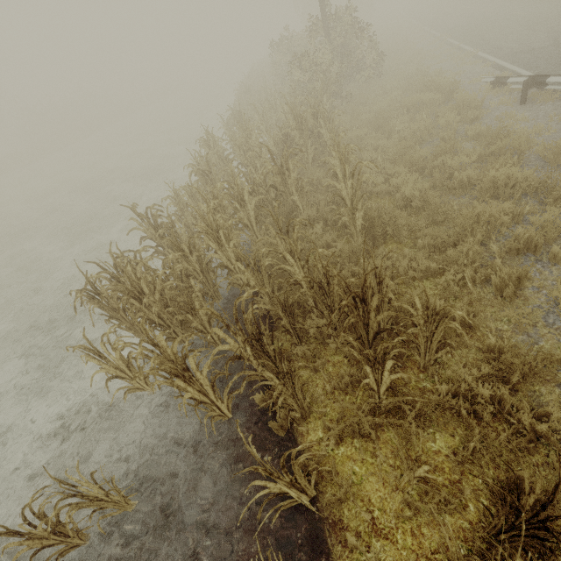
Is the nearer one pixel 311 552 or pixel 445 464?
pixel 311 552

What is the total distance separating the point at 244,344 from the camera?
3305 mm

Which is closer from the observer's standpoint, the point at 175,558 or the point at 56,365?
the point at 175,558

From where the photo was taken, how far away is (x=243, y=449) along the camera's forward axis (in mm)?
3674

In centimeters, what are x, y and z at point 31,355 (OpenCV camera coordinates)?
(-596, 179, 670)

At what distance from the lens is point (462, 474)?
9.40ft

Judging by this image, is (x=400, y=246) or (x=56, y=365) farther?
(x=56, y=365)

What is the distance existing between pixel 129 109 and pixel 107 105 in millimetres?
8096

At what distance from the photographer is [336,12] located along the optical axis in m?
12.3

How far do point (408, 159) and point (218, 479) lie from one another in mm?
7489

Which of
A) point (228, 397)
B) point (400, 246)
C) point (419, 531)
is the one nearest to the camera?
point (419, 531)

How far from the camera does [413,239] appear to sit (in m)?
5.61

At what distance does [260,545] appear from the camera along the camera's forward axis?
2934mm

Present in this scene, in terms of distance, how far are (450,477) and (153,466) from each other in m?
3.69

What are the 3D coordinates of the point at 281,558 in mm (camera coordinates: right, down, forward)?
(12, 2544, 2564)

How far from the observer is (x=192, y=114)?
29.3 meters

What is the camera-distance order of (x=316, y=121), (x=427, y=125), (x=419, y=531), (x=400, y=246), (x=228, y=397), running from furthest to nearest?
1. (x=316, y=121)
2. (x=427, y=125)
3. (x=400, y=246)
4. (x=228, y=397)
5. (x=419, y=531)

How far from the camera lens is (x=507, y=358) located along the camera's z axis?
294cm

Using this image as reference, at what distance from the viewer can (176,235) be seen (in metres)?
6.26

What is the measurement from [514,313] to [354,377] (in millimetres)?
2110

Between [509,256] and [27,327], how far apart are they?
1115 cm
